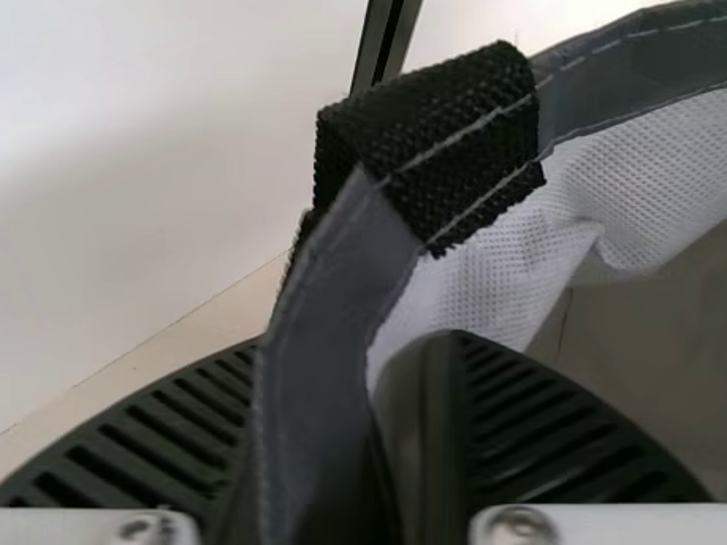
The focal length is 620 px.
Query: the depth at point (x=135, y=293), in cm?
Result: 35.8 centimeters
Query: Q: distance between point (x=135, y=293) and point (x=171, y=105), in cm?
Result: 13.5 centimeters
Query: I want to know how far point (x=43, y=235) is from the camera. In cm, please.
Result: 27.0 centimeters
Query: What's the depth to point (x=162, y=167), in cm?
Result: 28.9 centimeters
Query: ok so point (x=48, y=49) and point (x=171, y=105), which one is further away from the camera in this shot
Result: Point (x=171, y=105)
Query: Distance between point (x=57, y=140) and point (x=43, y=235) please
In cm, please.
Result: 5.4 centimeters
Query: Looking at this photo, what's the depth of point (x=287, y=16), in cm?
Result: 26.7 centimeters
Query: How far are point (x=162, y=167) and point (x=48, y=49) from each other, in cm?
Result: 8.9 centimeters
